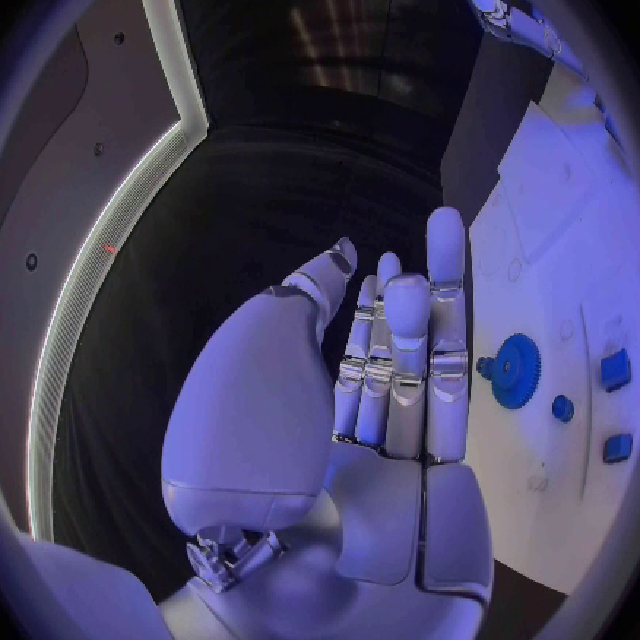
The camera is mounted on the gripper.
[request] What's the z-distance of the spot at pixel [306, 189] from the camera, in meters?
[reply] Depth: 0.810 m.
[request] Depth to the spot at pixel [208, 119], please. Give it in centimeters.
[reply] Looks like 106.9 cm.
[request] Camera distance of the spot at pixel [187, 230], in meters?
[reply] It's roughly 0.801 m from the lens.
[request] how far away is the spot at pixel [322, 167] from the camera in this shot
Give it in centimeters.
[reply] The spot at pixel [322, 167] sits about 85.4 cm away.
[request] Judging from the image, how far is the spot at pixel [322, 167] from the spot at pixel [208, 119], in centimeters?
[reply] 106.1 cm
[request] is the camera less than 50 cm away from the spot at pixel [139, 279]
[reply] no
